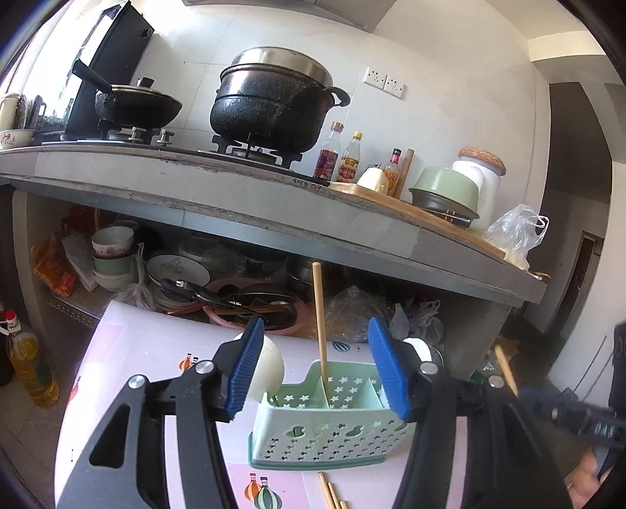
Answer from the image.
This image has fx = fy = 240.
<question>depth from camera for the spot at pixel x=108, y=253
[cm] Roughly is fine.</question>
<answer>The camera is 49cm from the spot at pixel x=108, y=253.</answer>
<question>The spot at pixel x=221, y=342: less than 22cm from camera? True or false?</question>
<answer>false</answer>
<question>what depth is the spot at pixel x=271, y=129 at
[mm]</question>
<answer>Roughly 418mm.</answer>
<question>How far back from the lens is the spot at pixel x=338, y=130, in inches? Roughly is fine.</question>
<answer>Roughly 28in from the viewpoint.</answer>
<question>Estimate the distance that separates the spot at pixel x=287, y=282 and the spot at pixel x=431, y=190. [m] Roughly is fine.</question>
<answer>My estimate is 0.56m.</answer>
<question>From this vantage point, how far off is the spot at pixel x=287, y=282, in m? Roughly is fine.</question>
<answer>It's 0.85m away.</answer>
